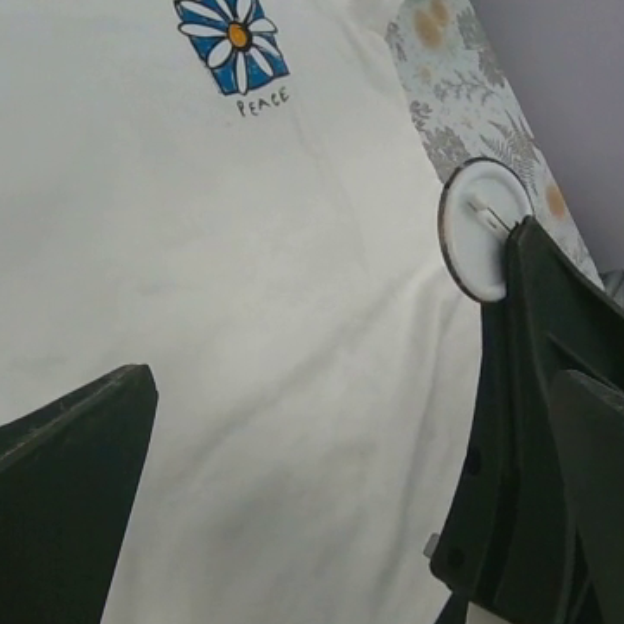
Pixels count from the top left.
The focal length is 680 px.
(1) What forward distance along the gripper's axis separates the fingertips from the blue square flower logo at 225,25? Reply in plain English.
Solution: Measured along the approach axis, the fingertips are short of the blue square flower logo at 225,25 by 347 millimeters.
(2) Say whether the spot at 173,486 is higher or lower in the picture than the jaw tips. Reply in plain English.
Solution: In the picture, the spot at 173,486 appears lower than the jaw tips.
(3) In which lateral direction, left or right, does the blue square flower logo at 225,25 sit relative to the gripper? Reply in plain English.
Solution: The side of the gripper that the blue square flower logo at 225,25 is on is the left.
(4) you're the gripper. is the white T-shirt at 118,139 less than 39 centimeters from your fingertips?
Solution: Yes.
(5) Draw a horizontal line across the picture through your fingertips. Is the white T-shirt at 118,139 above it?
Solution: Yes.
